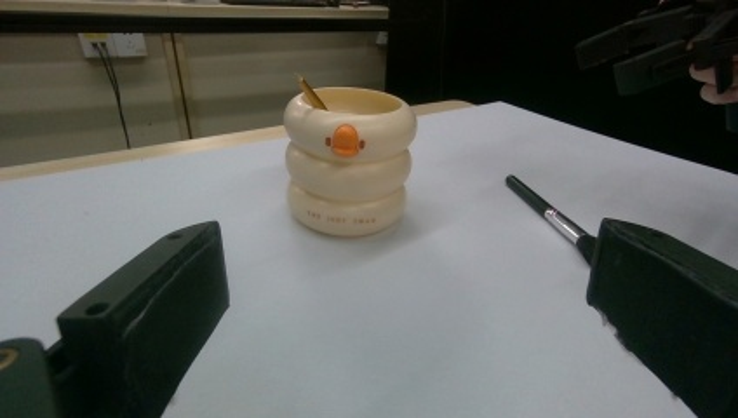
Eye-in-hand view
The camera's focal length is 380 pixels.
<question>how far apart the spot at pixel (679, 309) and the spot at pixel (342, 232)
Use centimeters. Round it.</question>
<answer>Straight line: 24 centimeters.</answer>
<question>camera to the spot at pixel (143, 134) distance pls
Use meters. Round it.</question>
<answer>Estimated at 1.32 meters.</answer>
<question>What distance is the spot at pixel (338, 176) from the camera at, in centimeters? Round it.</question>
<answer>It's 27 centimeters away.</answer>
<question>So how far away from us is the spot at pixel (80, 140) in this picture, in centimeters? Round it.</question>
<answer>Roughly 120 centimeters.</answer>
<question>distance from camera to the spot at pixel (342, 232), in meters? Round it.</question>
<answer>Around 0.29 meters.</answer>
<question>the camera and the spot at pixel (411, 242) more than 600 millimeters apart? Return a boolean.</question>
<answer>false</answer>
